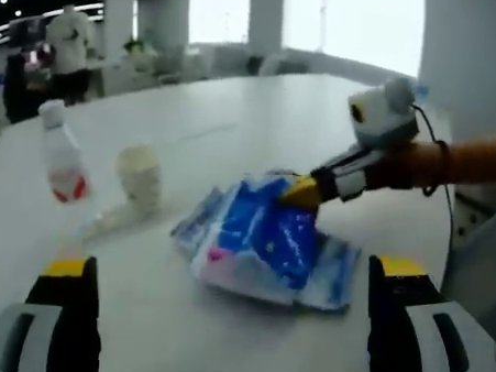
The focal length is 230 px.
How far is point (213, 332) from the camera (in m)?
0.170
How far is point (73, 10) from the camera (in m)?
1.642
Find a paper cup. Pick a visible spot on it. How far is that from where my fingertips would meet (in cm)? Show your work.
Where the fingertips would meet: pixel (226, 250), depth ≈ 12.4 cm
Paper cup: pixel (138, 161), depth ≈ 29.8 cm
Forward = object depth − fingertip depth = 29.8 − 12.4 = 17.4 cm
Right of the fingertips ≈ -12.3 cm
Down from the fingertips ≈ -5.0 cm
Total distance = √(forward² + right² + down²) = √(17.4² + (-12.3)² + (-5.0)²) = 21.9 cm
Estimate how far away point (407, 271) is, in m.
0.068
